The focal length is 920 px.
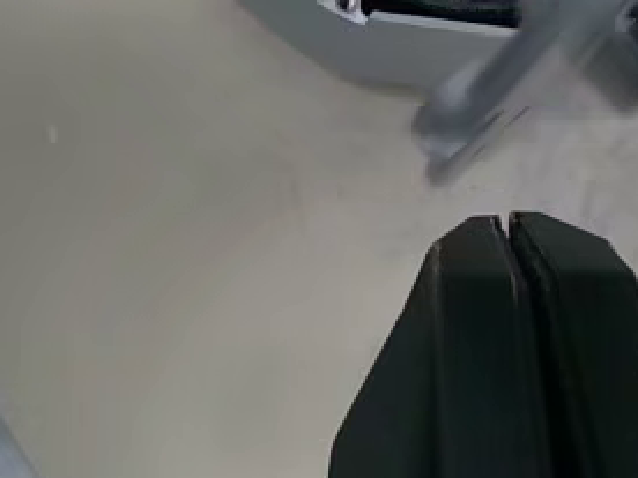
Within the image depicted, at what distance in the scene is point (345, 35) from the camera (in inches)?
5.61

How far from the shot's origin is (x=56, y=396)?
5.73 inches

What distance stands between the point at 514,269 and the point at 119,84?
0.324ft

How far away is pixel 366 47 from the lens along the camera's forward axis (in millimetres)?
144

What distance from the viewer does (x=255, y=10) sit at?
0.157m

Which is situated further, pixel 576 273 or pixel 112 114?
pixel 112 114

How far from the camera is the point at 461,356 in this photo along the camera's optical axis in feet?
0.228

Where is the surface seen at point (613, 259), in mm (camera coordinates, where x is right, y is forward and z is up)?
(26, 78, -2)

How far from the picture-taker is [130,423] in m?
0.145

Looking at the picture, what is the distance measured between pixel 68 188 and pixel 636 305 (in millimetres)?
108

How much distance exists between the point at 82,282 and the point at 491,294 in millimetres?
93

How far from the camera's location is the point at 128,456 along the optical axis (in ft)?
0.471

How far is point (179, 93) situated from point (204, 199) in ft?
0.064

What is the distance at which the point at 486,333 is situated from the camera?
71mm

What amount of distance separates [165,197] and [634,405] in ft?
0.343

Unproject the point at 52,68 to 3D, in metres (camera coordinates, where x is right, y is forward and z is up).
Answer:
(-0.045, 0.159, 0.029)

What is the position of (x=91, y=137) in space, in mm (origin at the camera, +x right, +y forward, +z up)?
(-38, 157, 17)

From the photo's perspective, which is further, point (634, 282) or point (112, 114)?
point (112, 114)

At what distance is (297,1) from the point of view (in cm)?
14.2
